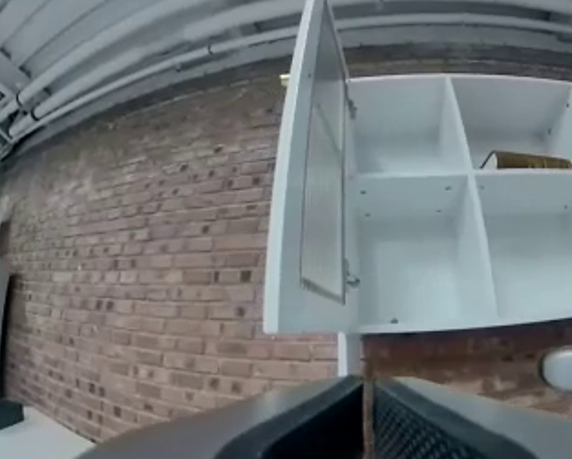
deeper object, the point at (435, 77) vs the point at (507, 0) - the point at (507, 0)
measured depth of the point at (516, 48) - 918 mm
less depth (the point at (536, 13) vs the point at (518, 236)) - the point at (518, 236)
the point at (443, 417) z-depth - 60 mm
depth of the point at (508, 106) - 613 mm
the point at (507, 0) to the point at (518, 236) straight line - 1016 mm
